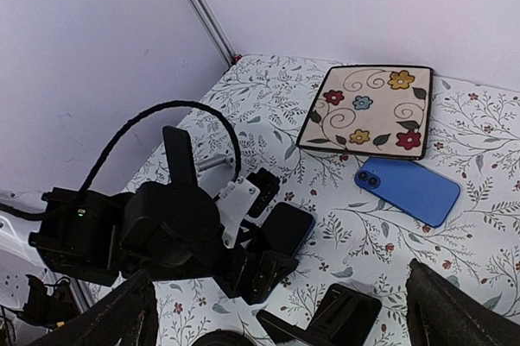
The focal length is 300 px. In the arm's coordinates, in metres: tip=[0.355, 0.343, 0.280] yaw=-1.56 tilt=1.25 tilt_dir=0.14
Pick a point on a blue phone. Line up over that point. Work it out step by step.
Blue phone: at (415, 190)
Going straight down, the gripper lands at: (368, 337)
Gap right in the image ≈ 0.095 m
Gap up in the image ≈ 0.177 m
Image right, in the arm's axes = (cos(yaw), sin(yaw)) = (cos(-1.56), sin(-1.56)) = (0.011, -1.000)
Image up, in the arm's axes = (-sin(yaw), cos(yaw)) = (1.000, 0.011)
Move = gap right · image right + gap up · image up = 0.095 · (0.011, -1.000) + 0.177 · (1.000, 0.011) = (0.178, -0.093) m
New position = tip + move = (0.355, 0.343) + (0.178, -0.093) = (0.533, 0.250) m
Length of the move = √(0.178² + (-0.093)²) = 0.201 m
Already lined up (within 0.02 m)? 0.201 ≥ 0.02, so no
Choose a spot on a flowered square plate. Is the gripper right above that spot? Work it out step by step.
Flowered square plate: at (369, 110)
Going straight down, the gripper lands at: (368, 337)
Gap right in the image ≈ 0.067 m
Gap up in the image ≈ 0.346 m
Image right, in the arm's axes = (cos(yaw), sin(yaw)) = (cos(-1.56), sin(-1.56)) = (0.011, -1.000)
Image up, in the arm's axes = (-sin(yaw), cos(yaw)) = (1.000, 0.011)
Move = gap right · image right + gap up · image up = 0.067 · (0.011, -1.000) + 0.346 · (1.000, 0.011) = (0.347, -0.063) m
New position = tip + move = (0.355, 0.343) + (0.347, -0.063) = (0.702, 0.280) m
Length of the move = √(0.347² + (-0.063)²) = 0.353 m
Lined up (within 0.02 m)? 0.353 ≥ 0.02, so no
